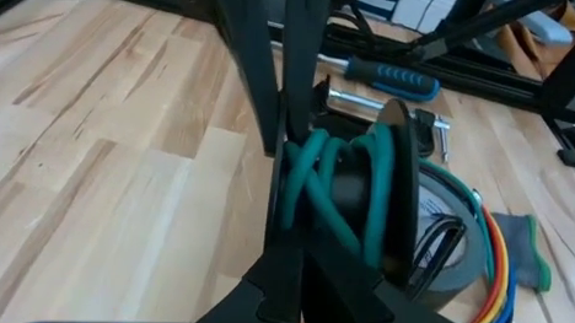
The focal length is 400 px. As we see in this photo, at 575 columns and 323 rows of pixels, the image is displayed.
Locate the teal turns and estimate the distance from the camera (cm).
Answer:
[328,197], 11.2 cm

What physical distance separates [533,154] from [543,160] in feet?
0.042

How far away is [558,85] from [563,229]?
259 mm

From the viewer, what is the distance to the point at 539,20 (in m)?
1.061

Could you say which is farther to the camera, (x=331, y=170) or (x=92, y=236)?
(x=92, y=236)

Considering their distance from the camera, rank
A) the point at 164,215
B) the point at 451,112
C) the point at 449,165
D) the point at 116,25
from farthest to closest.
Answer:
the point at 451,112, the point at 116,25, the point at 449,165, the point at 164,215

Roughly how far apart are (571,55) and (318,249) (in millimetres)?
632

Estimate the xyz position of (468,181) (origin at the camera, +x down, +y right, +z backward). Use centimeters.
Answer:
(2.2, 19.2, -44.3)

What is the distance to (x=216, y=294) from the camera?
265 mm

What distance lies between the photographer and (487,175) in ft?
1.512

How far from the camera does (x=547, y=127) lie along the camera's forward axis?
1.940 feet

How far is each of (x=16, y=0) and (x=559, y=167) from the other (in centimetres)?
70.2

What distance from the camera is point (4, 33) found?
41.2 centimetres

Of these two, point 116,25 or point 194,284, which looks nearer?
point 194,284

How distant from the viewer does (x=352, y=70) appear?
525 millimetres

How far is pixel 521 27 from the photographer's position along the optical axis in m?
1.189

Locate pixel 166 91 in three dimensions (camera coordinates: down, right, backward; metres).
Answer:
(-0.074, -0.129, -0.415)

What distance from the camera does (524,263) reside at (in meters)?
0.355
